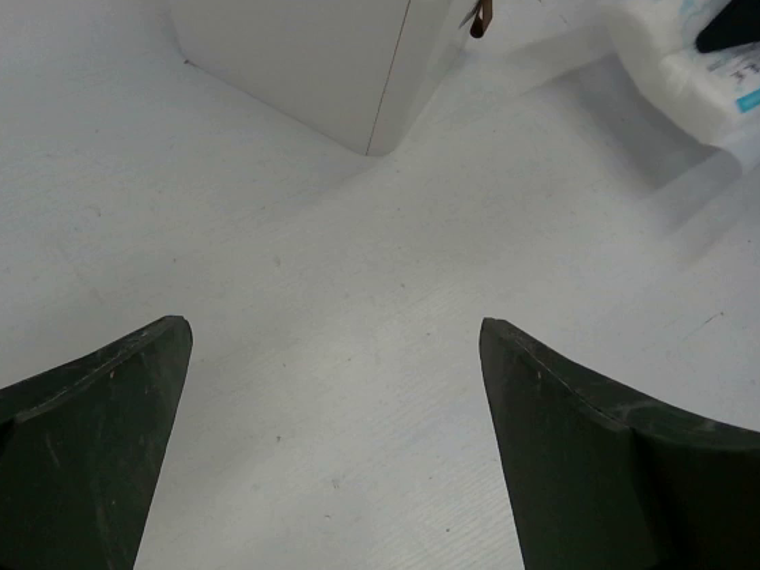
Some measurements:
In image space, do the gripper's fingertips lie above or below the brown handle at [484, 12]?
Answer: Below.
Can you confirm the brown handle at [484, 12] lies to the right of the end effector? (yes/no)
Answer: Yes
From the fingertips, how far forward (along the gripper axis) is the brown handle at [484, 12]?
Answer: 32.9 centimetres forward.
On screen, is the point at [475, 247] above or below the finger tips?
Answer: Above.
